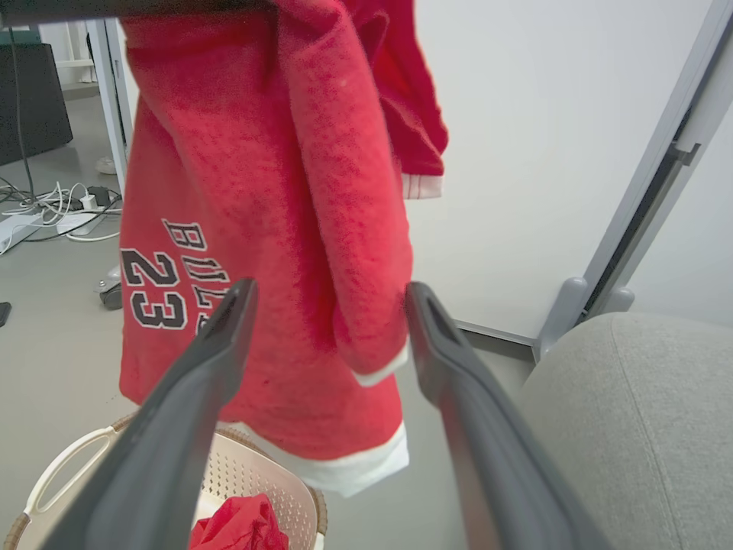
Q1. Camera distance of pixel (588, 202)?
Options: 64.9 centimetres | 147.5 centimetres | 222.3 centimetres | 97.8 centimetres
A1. 64.9 centimetres

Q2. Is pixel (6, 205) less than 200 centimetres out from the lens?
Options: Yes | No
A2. Yes

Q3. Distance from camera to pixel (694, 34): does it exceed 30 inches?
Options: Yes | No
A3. No

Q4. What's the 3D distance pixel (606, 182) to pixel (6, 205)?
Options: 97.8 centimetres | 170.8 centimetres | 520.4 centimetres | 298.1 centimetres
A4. 170.8 centimetres

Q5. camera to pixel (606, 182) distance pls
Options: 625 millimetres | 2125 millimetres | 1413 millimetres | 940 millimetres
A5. 625 millimetres

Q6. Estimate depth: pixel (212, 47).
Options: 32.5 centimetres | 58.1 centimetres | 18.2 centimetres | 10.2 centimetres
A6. 10.2 centimetres

